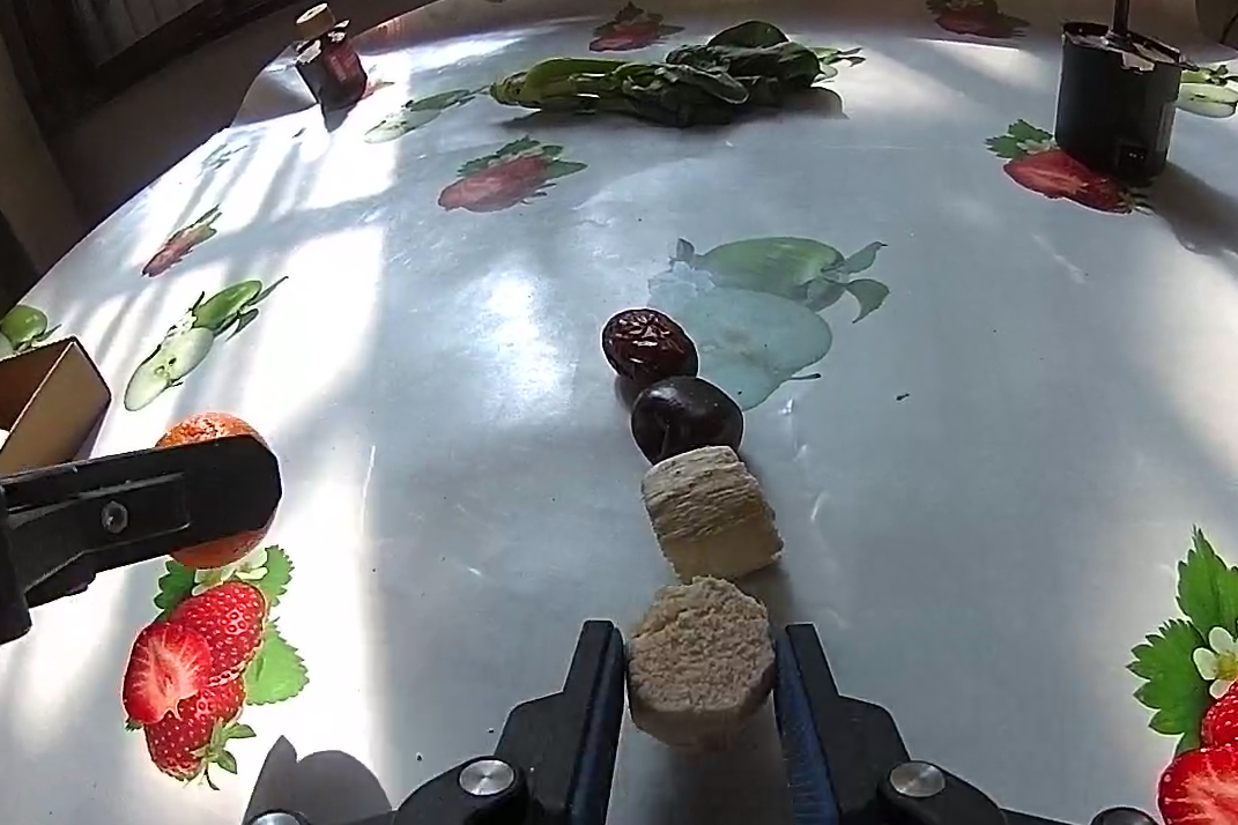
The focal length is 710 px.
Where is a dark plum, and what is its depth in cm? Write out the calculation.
Position in the image: (688, 418)
Opposite edges: (630, 425), (739, 407)
Size in pixels = √((739 − 630)² + (425 − 407)²) = 110 px
True size ≈ 2.6 cm
Depth = focal length × true size / size in pixels = 710 × 2.6 / 110 = 16.8 cm
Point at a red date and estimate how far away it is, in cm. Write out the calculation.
Position in the image: (651, 343)
Opposite edges: (607, 362), (685, 333)
Size in pixels = √((685 − 607)² + (362 − 333)²) = 83 px
True size ≈ 2.3 cm
Depth = focal length × true size / size in pixels = 710 × 2.3 / 83 = 19.7 cm
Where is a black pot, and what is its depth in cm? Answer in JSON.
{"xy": [1119, 101], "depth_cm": 23.4}
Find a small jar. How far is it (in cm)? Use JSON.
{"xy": [330, 60], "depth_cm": 51.0}
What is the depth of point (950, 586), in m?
0.143
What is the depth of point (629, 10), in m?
0.502
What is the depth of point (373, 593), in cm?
16.4
